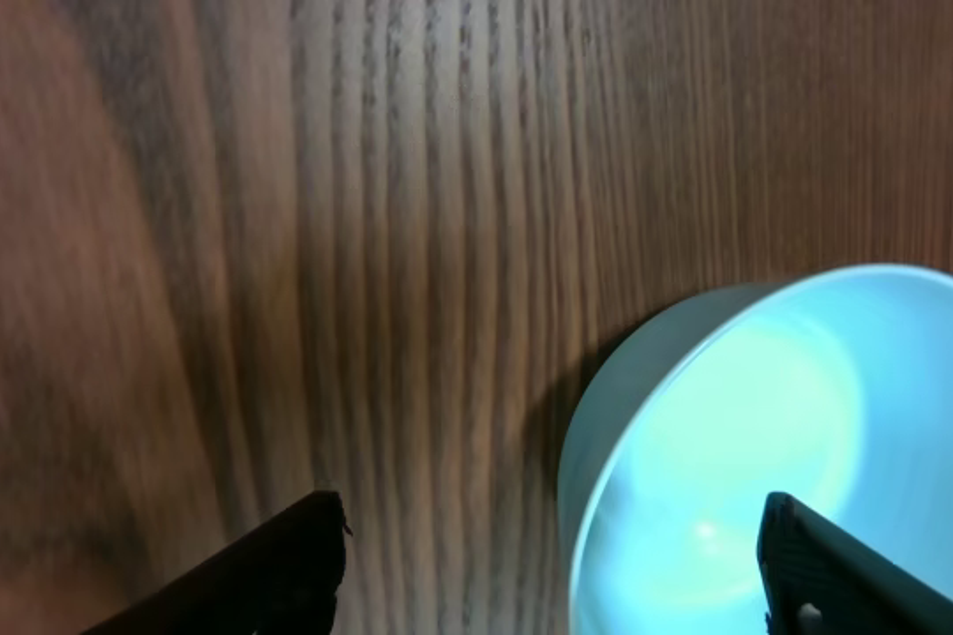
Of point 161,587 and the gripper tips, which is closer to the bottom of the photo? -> Point 161,587
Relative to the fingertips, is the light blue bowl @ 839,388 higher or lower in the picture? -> Higher
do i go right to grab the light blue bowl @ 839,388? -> Yes
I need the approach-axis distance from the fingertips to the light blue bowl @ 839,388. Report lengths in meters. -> 0.071 meters
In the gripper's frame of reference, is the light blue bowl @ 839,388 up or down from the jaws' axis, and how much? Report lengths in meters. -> Down by 0.020 meters
